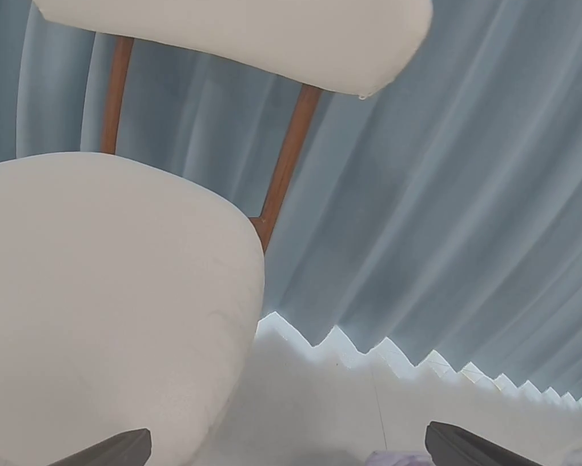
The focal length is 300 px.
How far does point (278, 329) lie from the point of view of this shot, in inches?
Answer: 32.4
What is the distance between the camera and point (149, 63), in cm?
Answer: 46.4
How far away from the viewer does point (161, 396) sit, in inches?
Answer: 5.7
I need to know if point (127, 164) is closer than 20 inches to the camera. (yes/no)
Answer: Yes.
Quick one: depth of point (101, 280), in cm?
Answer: 19.6
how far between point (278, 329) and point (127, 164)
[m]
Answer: 0.610
